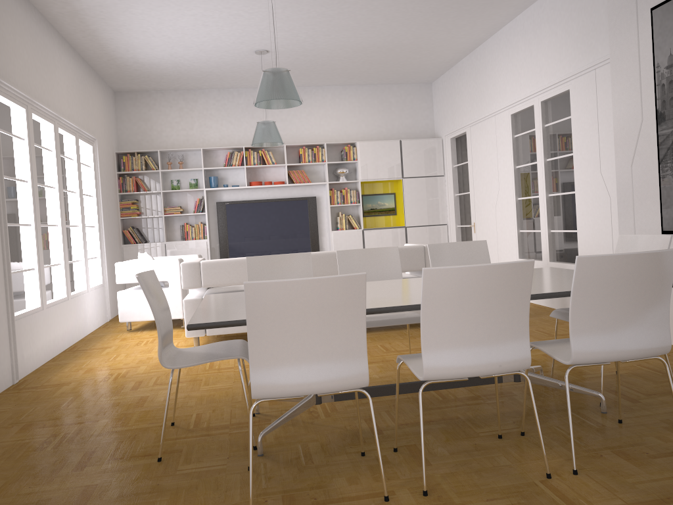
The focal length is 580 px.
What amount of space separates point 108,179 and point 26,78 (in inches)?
127

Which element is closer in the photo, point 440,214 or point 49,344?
point 49,344

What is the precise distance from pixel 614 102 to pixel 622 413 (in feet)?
9.97

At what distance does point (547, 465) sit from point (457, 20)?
19.4ft

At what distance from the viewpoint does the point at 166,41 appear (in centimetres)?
718

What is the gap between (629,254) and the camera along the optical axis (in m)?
2.39

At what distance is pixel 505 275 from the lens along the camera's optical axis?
2338mm

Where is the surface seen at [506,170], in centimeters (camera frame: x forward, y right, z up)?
(765, 223, 91)

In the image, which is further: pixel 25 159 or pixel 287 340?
pixel 25 159

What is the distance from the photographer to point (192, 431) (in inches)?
130

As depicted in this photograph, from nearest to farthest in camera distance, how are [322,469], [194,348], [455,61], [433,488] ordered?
1. [433,488]
2. [322,469]
3. [194,348]
4. [455,61]

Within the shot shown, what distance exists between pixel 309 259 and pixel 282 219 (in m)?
5.56

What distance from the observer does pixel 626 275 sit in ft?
7.99

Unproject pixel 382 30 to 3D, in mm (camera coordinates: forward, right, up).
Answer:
(7283, 579, 2620)

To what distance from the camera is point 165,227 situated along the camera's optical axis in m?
9.41

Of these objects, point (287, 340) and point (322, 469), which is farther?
point (322, 469)

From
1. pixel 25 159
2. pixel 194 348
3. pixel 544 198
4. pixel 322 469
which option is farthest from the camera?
pixel 544 198

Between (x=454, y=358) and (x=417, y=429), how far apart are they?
2.95ft

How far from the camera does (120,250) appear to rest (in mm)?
9083

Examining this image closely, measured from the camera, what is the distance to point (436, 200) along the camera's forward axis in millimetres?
9935

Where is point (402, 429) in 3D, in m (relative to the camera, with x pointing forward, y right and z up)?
(3.13, 0.36, -1.01)

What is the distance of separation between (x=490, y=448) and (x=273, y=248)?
284 inches

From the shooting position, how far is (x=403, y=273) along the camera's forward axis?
656 cm
